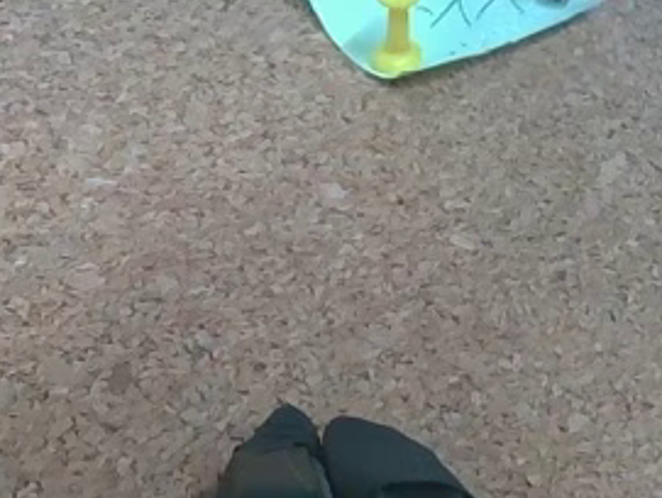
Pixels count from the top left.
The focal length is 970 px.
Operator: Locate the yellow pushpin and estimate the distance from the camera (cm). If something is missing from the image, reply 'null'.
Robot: (x=399, y=20), 15.3 centimetres
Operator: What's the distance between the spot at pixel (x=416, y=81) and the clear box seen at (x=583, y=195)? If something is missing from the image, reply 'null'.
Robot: null
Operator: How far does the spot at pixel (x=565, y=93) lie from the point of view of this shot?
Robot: That's 16.4 centimetres.
